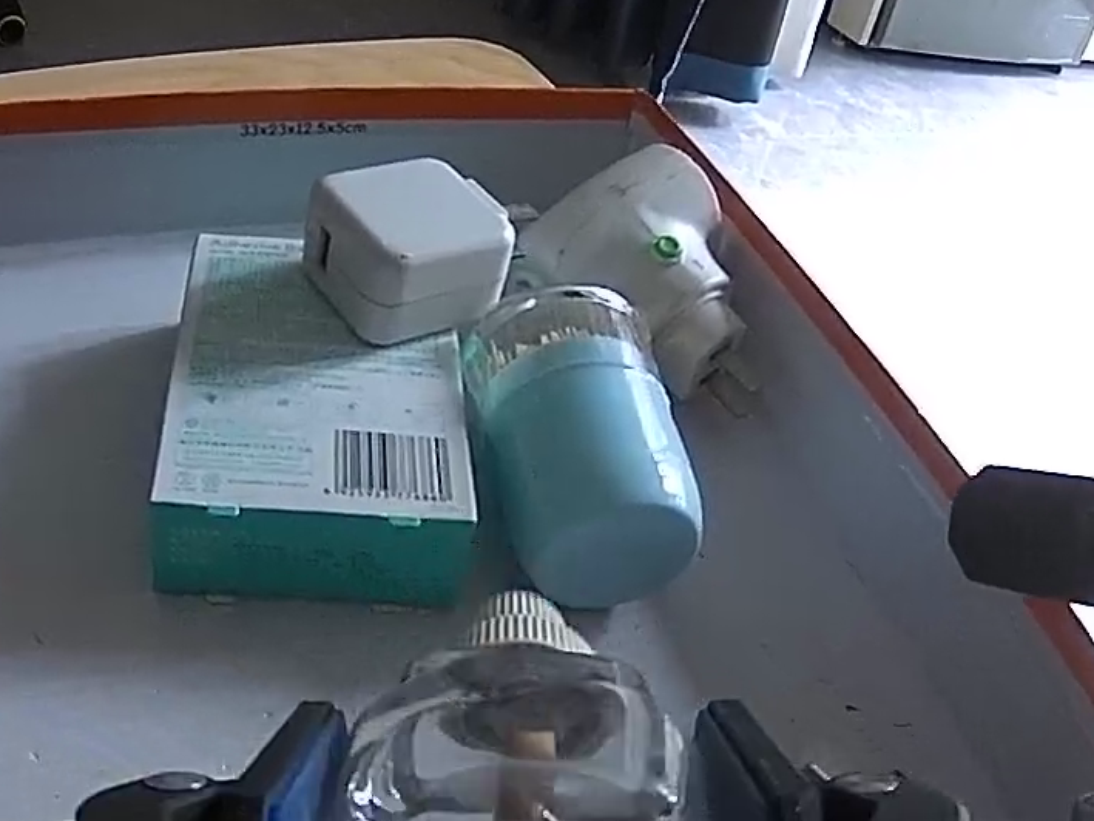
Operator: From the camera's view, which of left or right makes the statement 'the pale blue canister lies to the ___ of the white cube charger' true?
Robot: right
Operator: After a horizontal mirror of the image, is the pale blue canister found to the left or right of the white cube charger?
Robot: left
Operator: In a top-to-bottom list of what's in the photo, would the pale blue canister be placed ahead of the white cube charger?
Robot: no
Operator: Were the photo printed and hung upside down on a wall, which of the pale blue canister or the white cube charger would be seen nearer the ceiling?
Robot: the pale blue canister
